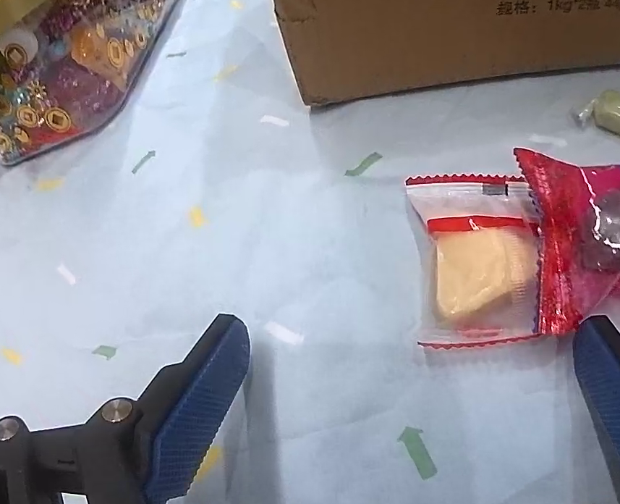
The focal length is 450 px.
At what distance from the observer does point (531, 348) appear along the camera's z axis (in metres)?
0.11

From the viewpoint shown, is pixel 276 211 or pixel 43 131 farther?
pixel 43 131

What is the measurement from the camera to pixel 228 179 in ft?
0.58

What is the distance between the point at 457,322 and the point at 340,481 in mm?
54

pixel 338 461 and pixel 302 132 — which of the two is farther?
pixel 302 132

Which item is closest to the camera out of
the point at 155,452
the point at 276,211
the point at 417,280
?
the point at 155,452

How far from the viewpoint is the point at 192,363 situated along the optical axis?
0.331 ft

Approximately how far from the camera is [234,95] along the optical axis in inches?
8.25

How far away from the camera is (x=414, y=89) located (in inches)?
6.93

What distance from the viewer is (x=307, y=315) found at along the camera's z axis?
13.4 centimetres

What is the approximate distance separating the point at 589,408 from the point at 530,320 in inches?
1.19

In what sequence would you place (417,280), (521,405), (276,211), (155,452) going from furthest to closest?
1. (276,211)
2. (417,280)
3. (521,405)
4. (155,452)

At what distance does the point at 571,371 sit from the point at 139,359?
13.4 cm

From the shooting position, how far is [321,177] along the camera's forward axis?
163 millimetres

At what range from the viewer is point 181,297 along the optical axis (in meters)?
0.15

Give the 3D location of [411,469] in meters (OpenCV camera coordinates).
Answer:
(0.023, 0.056, 0.102)

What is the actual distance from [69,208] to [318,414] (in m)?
0.16

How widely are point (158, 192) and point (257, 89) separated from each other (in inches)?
2.75

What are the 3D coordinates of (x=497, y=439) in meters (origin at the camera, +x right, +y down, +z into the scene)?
(0.045, 0.049, 0.099)

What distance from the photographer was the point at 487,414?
4.08 inches

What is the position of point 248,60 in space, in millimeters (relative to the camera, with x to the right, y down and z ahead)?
(-37, -101, 225)

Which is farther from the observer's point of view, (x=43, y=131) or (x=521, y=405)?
(x=43, y=131)

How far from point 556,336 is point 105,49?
0.26 meters
